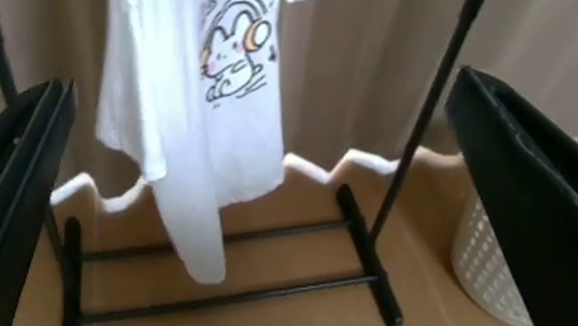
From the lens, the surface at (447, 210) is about 158 centimeters away.
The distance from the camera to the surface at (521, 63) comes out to 143 centimeters.
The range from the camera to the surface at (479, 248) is 126 centimeters.
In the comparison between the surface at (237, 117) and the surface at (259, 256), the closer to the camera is the surface at (237, 117).
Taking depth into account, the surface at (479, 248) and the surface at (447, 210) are 33 centimeters apart.
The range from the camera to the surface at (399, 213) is 155 centimeters.
